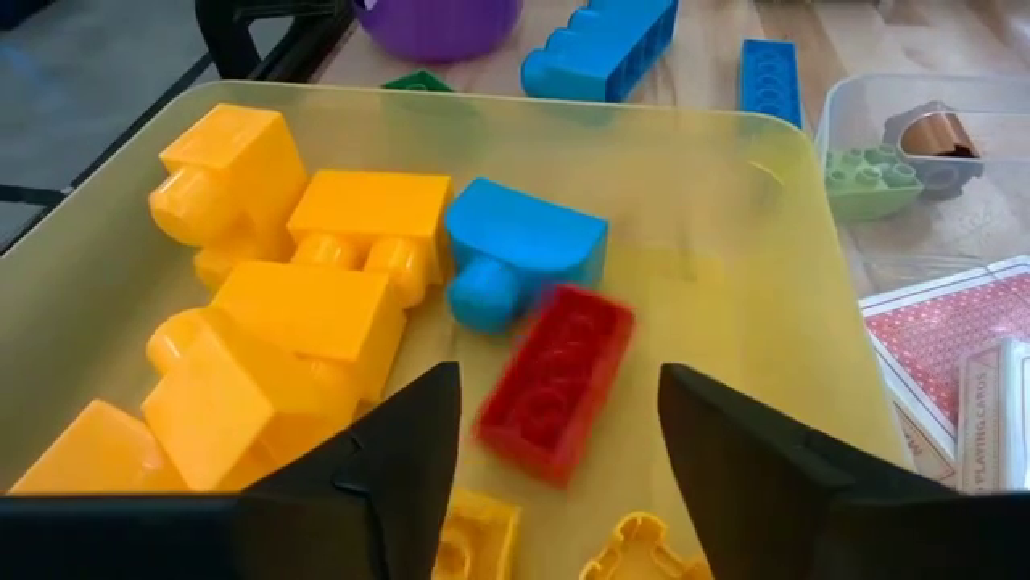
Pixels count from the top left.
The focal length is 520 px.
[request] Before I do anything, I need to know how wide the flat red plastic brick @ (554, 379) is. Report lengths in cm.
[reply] 3.4 centimeters
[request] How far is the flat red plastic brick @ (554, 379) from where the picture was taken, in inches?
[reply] 6.9 inches
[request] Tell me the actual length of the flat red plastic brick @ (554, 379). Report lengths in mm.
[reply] 66 millimeters
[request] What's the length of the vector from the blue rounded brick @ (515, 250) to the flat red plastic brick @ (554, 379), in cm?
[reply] 5.3 centimeters
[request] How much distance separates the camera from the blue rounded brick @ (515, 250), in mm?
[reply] 200 millimeters
